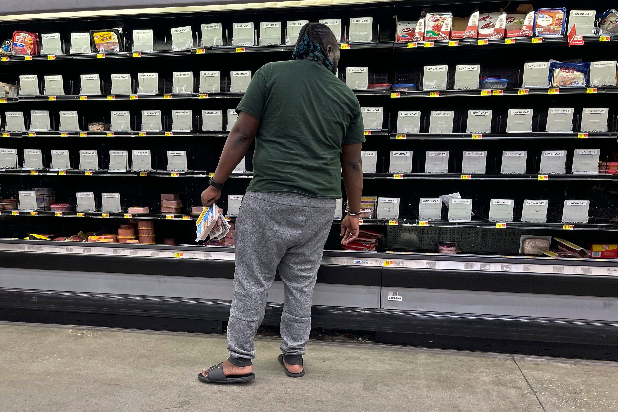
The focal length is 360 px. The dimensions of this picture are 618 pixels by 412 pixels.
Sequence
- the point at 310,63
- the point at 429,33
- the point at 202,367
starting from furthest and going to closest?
the point at 429,33, the point at 202,367, the point at 310,63

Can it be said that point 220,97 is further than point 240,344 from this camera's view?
Yes

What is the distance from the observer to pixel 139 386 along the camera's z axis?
1913 mm

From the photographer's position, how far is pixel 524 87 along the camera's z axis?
2.44 m

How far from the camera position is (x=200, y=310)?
8.53 ft

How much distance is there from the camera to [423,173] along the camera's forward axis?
8.57 feet

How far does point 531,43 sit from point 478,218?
4.10ft

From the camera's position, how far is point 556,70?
2.44m

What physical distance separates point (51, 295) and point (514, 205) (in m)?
3.68

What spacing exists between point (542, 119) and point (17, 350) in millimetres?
4056

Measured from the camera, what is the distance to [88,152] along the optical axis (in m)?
2.95

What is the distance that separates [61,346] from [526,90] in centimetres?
350

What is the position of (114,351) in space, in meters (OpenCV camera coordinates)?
(-1.23, 0.92, 2.29)

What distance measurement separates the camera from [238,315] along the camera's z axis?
1825 mm

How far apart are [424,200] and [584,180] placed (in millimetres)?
1253

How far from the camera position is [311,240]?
1.84 meters

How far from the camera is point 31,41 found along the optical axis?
2955mm

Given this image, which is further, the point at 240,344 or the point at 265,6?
the point at 265,6

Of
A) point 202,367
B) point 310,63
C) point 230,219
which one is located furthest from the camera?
point 230,219

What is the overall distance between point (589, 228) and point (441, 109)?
134 centimetres

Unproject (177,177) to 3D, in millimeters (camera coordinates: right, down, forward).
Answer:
(-1174, -253, 3223)

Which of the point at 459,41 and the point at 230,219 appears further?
the point at 230,219

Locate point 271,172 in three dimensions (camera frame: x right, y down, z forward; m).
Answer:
(-0.18, -0.16, 1.71)
